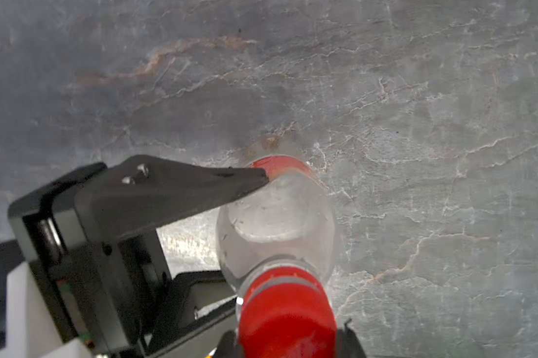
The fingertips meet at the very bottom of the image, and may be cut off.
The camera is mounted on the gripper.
Q: Find the distance between the shorter bottle located at (278,280) and the camera. (Unit: cm)
A: 9.8 cm or so.
Q: Find the distance between the red cap located at (288,319) and the camera. (Unit: cm)
A: 8.7 cm or so.
Q: Where does the shorter bottle located at (278,280) sit laterally compared with the fingertips, in cm?
A: 0.2 cm left or so.
Q: To get the tool pointing straight at the red cap located at (288,319), which way do I go and by how much, in cm?
A: Move 0.1 cm right and 1.5 cm up.
